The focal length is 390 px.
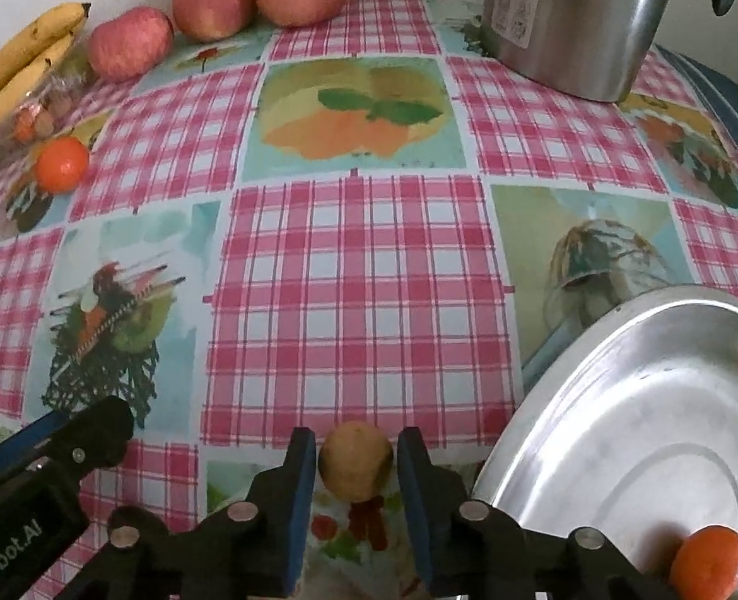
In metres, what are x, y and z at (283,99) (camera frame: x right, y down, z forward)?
(-0.050, -0.124, 0.212)

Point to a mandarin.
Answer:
(709,566)

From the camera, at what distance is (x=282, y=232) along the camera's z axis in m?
0.172

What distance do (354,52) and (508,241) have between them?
179 mm

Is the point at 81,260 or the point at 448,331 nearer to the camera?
the point at 448,331

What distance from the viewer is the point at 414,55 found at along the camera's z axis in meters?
0.230

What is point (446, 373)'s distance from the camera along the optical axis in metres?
0.142

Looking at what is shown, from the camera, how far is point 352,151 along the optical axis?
18.9cm

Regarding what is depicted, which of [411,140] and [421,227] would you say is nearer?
[421,227]

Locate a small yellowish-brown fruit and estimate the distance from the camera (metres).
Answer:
[356, 468], 0.111 metres

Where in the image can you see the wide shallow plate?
[663,411]

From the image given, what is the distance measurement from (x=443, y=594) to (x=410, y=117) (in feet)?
0.695

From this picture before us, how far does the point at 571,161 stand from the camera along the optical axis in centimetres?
18.4

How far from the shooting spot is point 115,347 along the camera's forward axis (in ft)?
0.506

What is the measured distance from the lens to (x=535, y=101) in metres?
0.207

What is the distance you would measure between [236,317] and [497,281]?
110 mm

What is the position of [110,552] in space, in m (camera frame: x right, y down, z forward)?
(-0.053, 0.050, 0.053)

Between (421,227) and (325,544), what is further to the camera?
(421,227)

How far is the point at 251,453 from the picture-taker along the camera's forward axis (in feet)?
0.435

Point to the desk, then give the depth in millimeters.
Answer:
[354,285], 158 millimeters

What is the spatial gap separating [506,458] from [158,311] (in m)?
0.155
